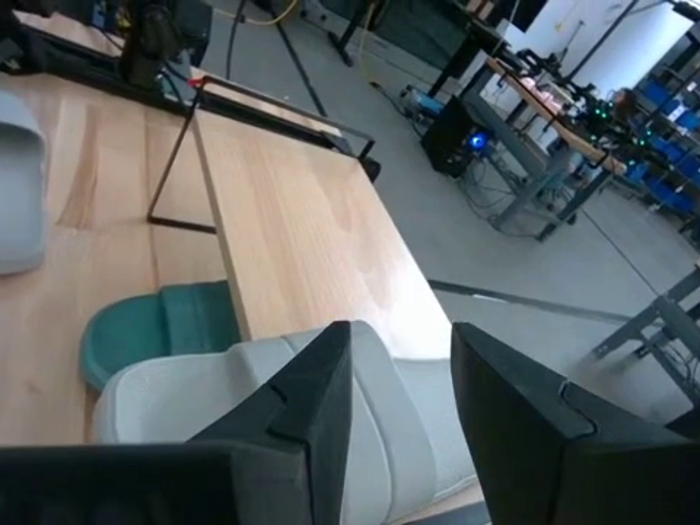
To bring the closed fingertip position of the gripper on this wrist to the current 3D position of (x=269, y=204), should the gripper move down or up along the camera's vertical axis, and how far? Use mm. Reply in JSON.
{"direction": "up", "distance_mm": 66}

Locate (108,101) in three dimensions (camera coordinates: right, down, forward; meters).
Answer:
(-0.325, -0.217, 0.647)

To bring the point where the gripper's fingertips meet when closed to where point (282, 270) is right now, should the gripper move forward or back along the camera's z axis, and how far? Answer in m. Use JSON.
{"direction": "forward", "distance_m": 0.246}

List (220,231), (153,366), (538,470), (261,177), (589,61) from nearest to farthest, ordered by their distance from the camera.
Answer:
(538,470) → (153,366) → (220,231) → (261,177) → (589,61)

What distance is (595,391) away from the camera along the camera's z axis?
256.9 cm

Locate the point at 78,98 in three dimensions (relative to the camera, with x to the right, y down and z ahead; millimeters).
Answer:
(-349, -211, 618)

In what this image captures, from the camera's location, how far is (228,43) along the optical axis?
3343mm

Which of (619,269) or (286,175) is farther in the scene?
(619,269)

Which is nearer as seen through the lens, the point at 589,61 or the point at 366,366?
the point at 366,366

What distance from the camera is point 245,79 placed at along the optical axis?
10.135 ft

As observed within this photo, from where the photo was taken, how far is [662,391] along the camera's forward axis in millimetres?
2970

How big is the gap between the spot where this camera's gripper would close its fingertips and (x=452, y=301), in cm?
243.9

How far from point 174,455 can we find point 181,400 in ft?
0.638

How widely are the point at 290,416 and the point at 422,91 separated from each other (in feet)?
16.559

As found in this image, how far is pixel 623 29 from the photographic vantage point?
375.0cm

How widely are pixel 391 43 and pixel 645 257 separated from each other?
11.686ft

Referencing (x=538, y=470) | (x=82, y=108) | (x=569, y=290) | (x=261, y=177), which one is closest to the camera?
(x=538, y=470)

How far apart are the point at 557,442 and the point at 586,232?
16.791ft

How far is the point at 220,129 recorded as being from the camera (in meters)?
0.452

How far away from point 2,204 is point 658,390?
11.522ft

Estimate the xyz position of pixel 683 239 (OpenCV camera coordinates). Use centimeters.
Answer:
(388.2, -26.2, 534.8)

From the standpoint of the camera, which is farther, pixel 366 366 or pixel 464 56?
pixel 464 56

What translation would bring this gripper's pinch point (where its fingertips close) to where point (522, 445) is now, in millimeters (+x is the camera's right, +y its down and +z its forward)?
(12, 10, -38)

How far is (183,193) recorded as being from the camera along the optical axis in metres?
0.595

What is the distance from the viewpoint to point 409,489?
8.10 inches

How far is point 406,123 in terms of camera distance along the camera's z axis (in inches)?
163.08

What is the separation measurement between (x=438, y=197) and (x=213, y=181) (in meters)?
3.087
